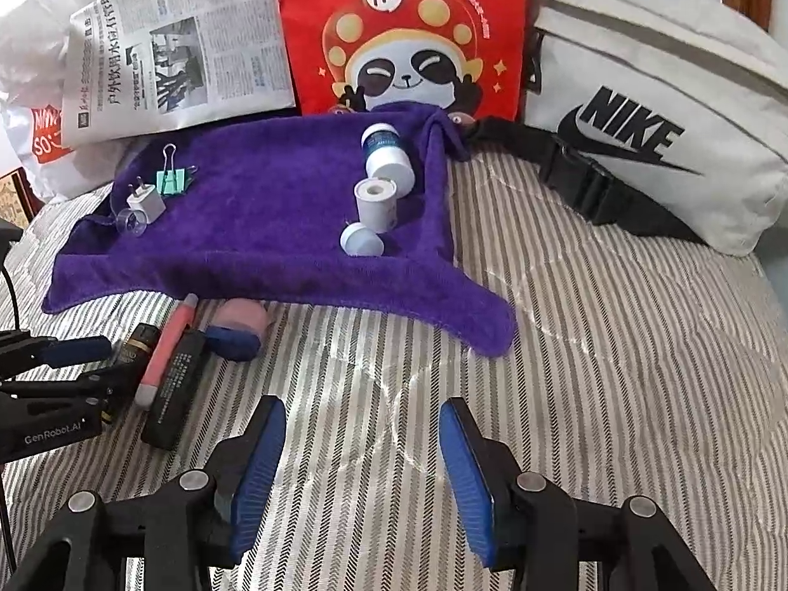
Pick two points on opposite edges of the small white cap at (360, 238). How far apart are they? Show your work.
Actual size ≈ 2.7 cm
Opposite edges: (340, 238), (381, 238)
Apparent size = 381 - 340 = 41 px
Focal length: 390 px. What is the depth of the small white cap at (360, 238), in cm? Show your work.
Distance from the camera = focal length × actual size / apparent size = 390 × 2.7 / 41 = 25.7 cm
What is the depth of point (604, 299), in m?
0.224
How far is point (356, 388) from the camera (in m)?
0.209
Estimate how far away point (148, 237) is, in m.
0.321
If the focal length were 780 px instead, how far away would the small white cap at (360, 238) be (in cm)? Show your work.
Distance from the camera = focal length × actual size / apparent size = 780 × 2.7 / 41 = 51.4 cm
